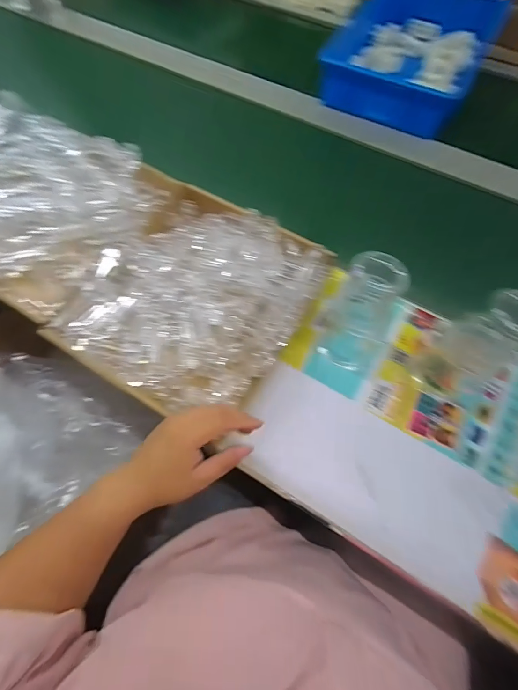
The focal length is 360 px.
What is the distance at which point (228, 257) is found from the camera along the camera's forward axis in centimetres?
50.8

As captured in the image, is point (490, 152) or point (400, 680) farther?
point (490, 152)

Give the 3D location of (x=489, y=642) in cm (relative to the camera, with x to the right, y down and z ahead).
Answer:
(24.6, 31.7, 38.6)

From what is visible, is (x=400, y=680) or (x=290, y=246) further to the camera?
(x=290, y=246)

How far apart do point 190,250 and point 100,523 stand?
358mm

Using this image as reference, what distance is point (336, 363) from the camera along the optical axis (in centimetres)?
50.4

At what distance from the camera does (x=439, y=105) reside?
713 mm

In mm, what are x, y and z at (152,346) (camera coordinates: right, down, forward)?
(-138, 2, 470)

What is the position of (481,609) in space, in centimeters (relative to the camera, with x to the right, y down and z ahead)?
(23.9, 28.3, 38.7)

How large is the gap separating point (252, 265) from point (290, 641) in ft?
1.340

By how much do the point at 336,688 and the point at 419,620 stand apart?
316mm

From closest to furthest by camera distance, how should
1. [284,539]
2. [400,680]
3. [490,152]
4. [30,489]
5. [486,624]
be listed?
[400,680], [486,624], [284,539], [30,489], [490,152]

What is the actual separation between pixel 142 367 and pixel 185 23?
1404 millimetres

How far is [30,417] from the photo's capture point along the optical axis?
62.3 centimetres

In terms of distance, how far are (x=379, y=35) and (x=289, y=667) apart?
1.143 m

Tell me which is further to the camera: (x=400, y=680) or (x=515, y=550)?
(x=515, y=550)

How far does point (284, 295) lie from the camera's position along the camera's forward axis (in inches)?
19.40

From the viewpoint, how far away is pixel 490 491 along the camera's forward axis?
42.3 cm

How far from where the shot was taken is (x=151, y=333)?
474 mm

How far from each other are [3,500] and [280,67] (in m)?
1.495

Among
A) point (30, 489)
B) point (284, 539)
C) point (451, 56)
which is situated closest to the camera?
point (284, 539)

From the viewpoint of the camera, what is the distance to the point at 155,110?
88.7cm

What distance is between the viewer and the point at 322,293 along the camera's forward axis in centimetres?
49.1
